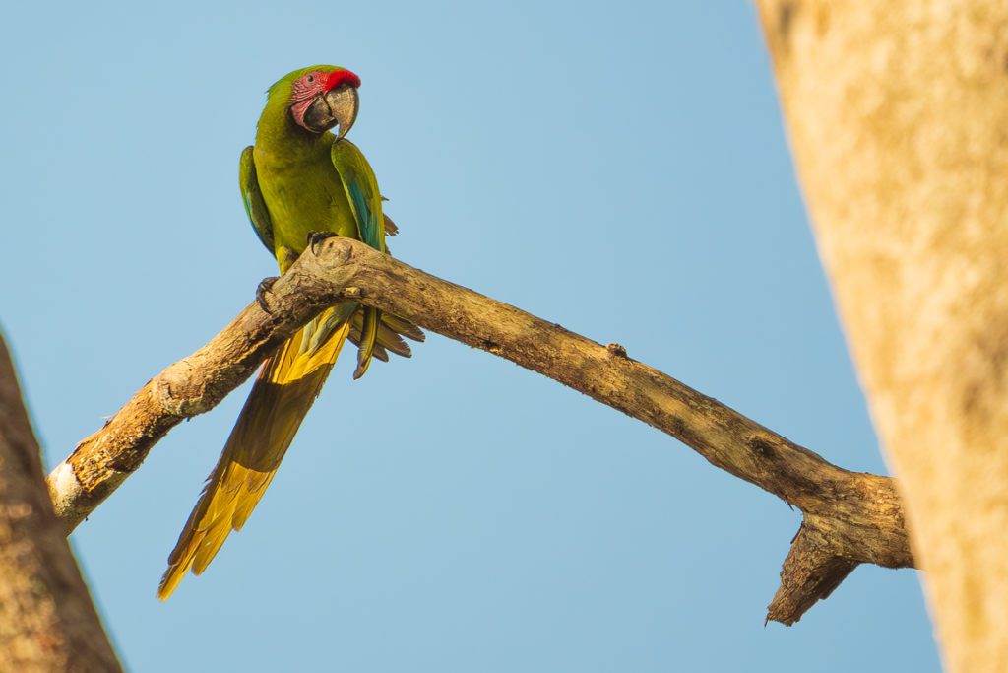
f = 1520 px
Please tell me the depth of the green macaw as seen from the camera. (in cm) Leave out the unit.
222
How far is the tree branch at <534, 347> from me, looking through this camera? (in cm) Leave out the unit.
178
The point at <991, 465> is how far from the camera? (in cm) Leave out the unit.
111
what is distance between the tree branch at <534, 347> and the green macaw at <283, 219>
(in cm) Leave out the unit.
59
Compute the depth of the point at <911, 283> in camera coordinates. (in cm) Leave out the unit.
112
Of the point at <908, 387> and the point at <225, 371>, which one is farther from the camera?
point at <225, 371>
